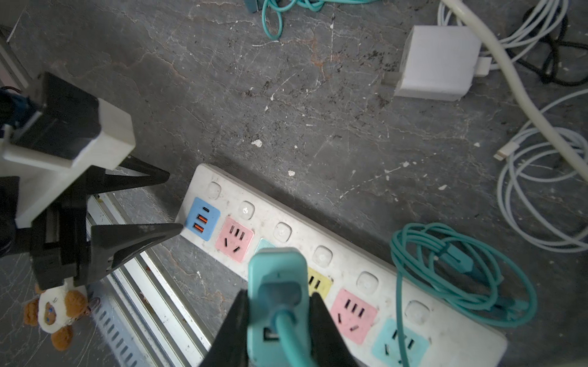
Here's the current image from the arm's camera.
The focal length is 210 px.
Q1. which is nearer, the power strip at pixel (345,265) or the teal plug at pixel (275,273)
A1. the teal plug

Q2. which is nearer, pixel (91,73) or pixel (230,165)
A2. pixel (230,165)

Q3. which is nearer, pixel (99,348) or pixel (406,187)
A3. pixel (406,187)

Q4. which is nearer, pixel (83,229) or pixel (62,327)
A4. pixel (83,229)

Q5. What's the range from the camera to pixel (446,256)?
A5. 6.7 in

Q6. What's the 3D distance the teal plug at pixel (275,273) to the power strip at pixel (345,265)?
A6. 4.6 in

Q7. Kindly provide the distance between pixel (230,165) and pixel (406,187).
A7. 7.5 in

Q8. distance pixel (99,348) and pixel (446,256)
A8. 17.1 in

